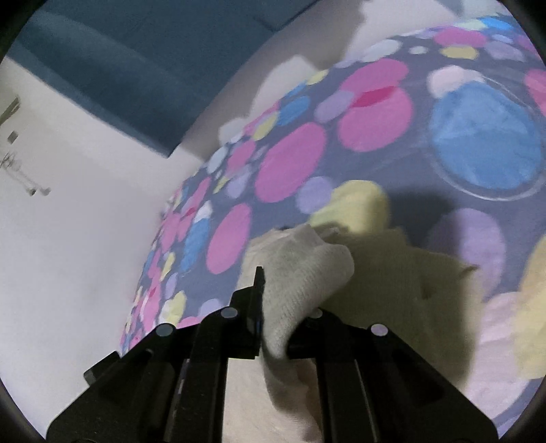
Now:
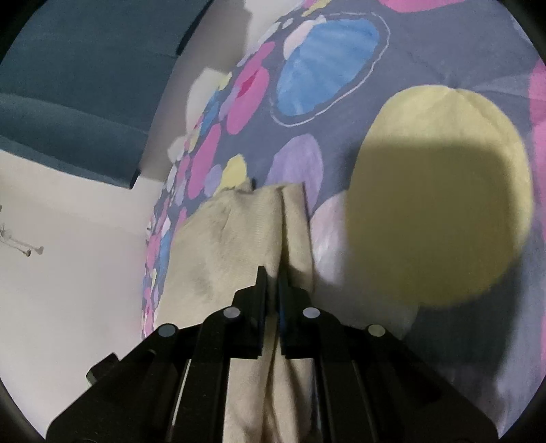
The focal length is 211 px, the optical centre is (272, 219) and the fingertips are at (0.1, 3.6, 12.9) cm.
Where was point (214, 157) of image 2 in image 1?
[317, 166]
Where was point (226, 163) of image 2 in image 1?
[341, 182]
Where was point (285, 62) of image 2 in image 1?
[435, 100]
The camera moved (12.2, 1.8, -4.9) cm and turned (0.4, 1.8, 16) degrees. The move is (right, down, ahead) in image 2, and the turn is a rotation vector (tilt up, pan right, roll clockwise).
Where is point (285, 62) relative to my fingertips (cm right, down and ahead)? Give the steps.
In image 1: (435, 100)
Lens distortion: too large to triangulate
Depth by eye ≈ 20.9 cm
Right of the camera ≈ 1.6 cm
Down from the camera ≈ -19.7 cm
Offset = (right, down, depth) - fingertips = (1.6, -19.7, 20.9) - (0.1, 3.6, 12.9) = (1.5, -23.3, 8.0) cm
Between the fingers? no
